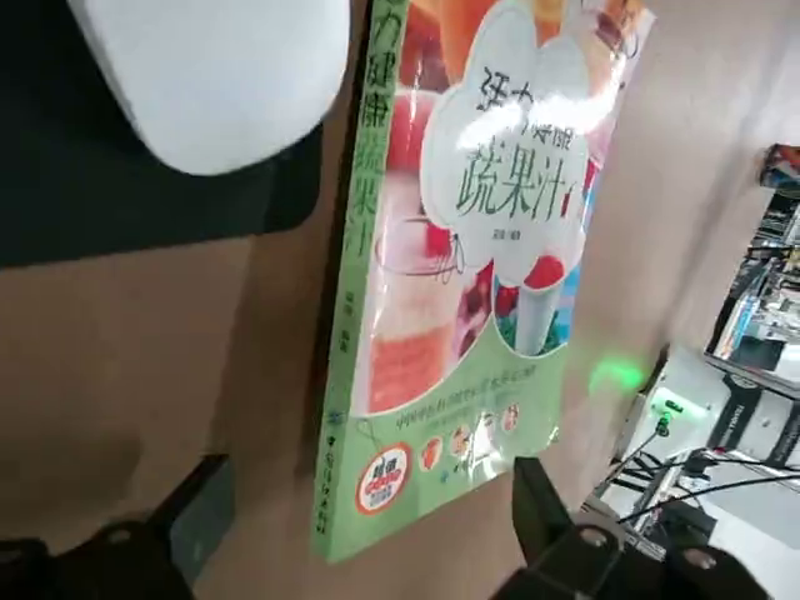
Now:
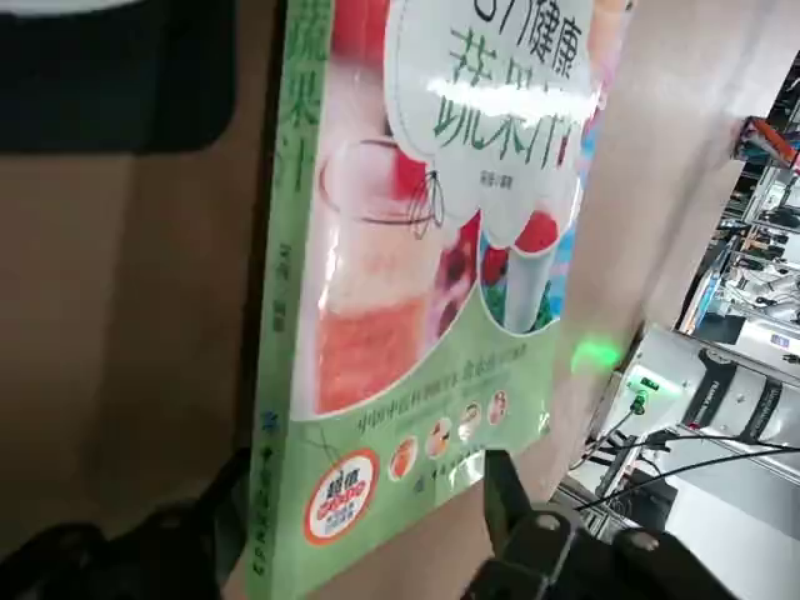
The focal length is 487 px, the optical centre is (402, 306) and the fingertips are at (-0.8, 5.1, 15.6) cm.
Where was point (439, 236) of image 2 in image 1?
[460, 281]
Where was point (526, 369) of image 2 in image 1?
[536, 386]
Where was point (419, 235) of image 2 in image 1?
[444, 281]
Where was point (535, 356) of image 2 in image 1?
[544, 376]
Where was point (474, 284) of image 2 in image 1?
[489, 316]
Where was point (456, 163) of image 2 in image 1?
[474, 225]
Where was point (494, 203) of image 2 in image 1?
[505, 252]
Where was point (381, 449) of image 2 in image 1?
[413, 444]
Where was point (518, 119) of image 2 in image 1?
[524, 187]
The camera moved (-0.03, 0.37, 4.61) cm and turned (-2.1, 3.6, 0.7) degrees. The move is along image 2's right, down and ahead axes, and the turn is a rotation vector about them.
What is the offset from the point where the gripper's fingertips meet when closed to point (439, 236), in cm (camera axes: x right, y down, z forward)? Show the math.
Same point in image 1: (460, 281)
Lens distortion: small
Without the rotation = (460, 281) rotated by (2.1, -3.6, -0.7) degrees = (429, 263)
Shift in y = 263 − 236 = 27 px
Pixels from centre = 263 − 306 = -43 px
Depth = (focal length × move down − pixels from centre × move ahead) ÷ shift = (487 × 0.37 − (-43) × 4.61) ÷ 27 = (180.19 − (-198.23)) ÷ 27 = 378.42 ÷ 27 = 14.0 cm
Right of the camera = (x − centre x) × depth ÷ focal length = (439 − 402) × 14.0 ÷ 487 = 1.1 cm
Down from the camera = (y − centre y) × depth ÷ focal length = (236 − 306) × 14.0 ÷ 487 = -2.0 cm
From the fingertips = (right, down, depth) − fingertips = (1.1, -2.0, 14.0) − (-0.8, 5.1, 15.6) = (1.9, -7.1, -1.6) cm
Would the fingertips close on that exact spot? no
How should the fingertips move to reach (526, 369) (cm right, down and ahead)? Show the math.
Same point in image 1: (536, 386)
Lens distortion: small
Without the rotation = (536, 386) rotated by (2.1, -3.6, -0.7) degrees = (504, 365)
Shift in x = 504 − 526 = -22 px
Pixels from centre = 504 − 402 = 102 px
Depth = (focal length × move right − pixels from centre × move ahead) ÷ shift = (487 × (-0.03) − 102 × 4.61) ÷ (-22) = (-14.61 − 470.22) ÷ (-22) = -484.83 ÷ (-22) = 22.0 cm
Right of the camera = (x − centre x) × depth ÷ focal length = (526 − 402) × 22.0 ÷ 487 = 5.6 cm
Down from the camera = (y − centre y) × depth ÷ focal length = (369 − 306) × 22.0 ÷ 487 = 2.8 cm
From the fingertips = (right, down, depth) − fingertips = (5.6, 2.8, 22.0) − (-0.8, 5.1, 15.6) = (6.4, -2.3, 6.4) cm
Would the fingertips close on that exact spot? no
